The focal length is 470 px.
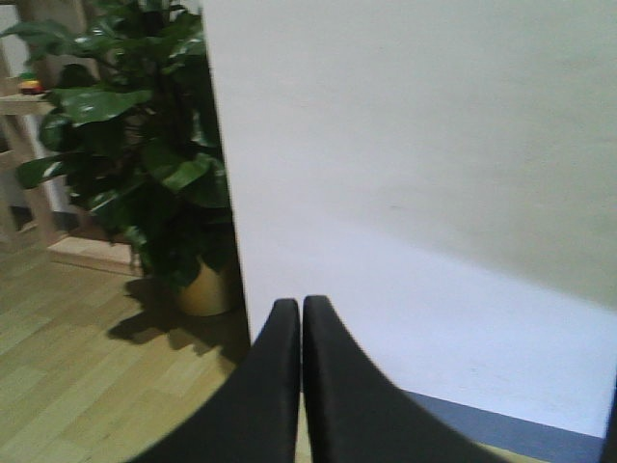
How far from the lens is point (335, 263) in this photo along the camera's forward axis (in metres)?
1.201

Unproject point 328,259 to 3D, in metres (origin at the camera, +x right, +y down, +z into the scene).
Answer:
(0.074, 0.125, 1.205)

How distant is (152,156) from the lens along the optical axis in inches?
52.75

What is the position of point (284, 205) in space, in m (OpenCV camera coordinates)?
(-0.035, -0.011, 1.197)

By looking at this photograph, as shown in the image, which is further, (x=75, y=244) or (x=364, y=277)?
(x=75, y=244)

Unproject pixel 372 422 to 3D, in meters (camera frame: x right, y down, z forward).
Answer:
(0.010, 0.030, 0.067)

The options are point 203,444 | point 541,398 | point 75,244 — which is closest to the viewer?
point 203,444

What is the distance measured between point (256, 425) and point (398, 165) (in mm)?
989

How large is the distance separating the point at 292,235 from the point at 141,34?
2.729ft

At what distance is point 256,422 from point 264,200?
1.153m

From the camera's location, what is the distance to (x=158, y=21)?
4.943 ft

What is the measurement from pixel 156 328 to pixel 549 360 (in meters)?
1.315

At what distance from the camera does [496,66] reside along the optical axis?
87.4cm

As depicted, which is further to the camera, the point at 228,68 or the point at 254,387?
the point at 228,68

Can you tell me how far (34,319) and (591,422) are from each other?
6.239ft

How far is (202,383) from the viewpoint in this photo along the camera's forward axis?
4.949 feet

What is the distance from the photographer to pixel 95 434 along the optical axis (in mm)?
1352

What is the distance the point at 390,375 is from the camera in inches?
50.08

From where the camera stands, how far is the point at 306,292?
1.282 m

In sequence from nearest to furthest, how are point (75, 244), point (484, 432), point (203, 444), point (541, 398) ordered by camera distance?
point (203, 444)
point (541, 398)
point (484, 432)
point (75, 244)

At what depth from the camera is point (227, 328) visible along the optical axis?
175.9cm

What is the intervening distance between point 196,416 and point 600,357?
45.78 inches

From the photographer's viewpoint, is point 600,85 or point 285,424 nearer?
point 285,424
